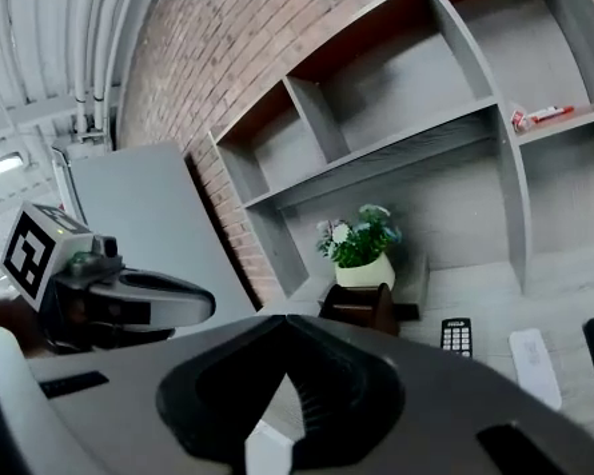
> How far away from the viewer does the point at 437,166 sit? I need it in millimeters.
371 millimeters
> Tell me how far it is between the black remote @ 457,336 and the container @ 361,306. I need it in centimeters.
18.4 centimeters
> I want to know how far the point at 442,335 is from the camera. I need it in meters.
0.301 meters
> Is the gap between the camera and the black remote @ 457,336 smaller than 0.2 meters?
no
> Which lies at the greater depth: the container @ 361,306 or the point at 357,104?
the point at 357,104
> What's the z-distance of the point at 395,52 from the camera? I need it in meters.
0.300 meters
